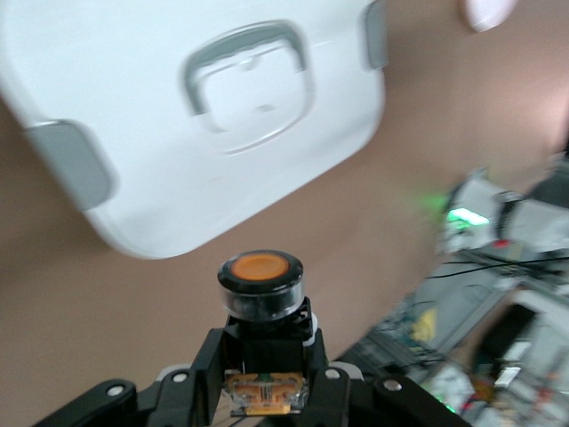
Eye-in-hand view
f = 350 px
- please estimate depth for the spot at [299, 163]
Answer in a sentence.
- It's about 377 millimetres away.
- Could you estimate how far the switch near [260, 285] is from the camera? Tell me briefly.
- Depth: 132 millimetres.
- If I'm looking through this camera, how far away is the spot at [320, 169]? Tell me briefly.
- Somewhere near 401 millimetres.
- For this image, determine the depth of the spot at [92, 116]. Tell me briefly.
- Roughly 247 millimetres from the viewpoint.
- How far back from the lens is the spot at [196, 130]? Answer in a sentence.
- It's 298 millimetres away.
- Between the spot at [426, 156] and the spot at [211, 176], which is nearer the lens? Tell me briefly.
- The spot at [211, 176], it seems.
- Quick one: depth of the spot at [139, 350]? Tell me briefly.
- Maybe 517 millimetres.
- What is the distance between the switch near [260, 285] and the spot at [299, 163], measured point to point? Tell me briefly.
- Looks like 260 millimetres.
